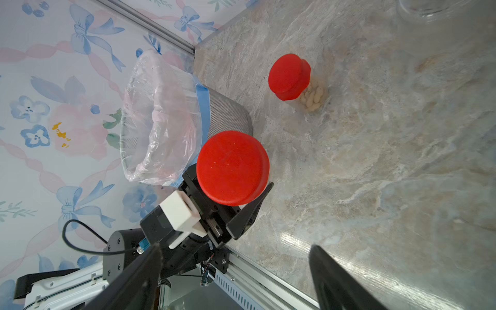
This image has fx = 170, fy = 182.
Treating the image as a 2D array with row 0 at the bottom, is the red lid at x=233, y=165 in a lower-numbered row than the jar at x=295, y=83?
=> yes
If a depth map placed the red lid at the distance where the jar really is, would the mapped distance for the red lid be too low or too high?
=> too high
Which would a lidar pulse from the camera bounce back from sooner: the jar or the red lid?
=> the red lid
